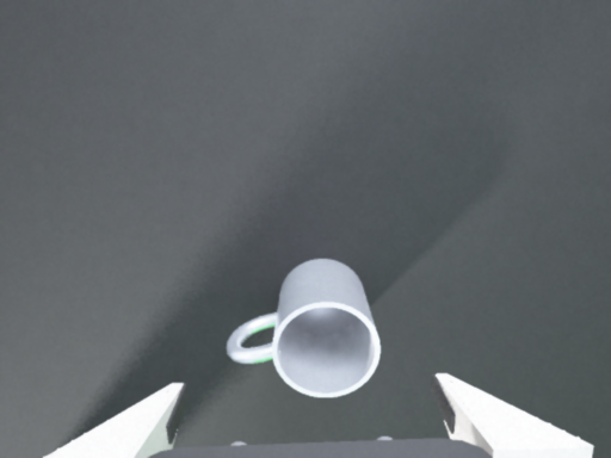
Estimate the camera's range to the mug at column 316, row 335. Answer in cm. 33.7 centimetres.
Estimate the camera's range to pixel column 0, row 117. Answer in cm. 29.7 centimetres.
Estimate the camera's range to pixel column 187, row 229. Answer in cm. 31.9 centimetres.
